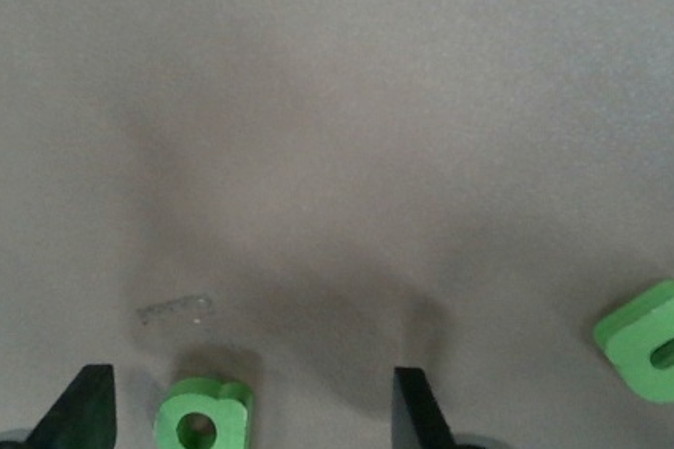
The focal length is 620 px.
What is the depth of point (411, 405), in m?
0.135
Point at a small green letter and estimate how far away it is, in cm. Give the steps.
Pixel: (202, 422)
Edges: (155, 437), (248, 444)
Size in the image = sqrt((248 - 155)^2 + (444 - 437)^2) = 93 px
True size: about 2.4 cm
Distance = focal length * true size / size in the image = 620 * 2.4 / 93 = 16.0 cm
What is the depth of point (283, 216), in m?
0.149
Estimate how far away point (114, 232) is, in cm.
15.4
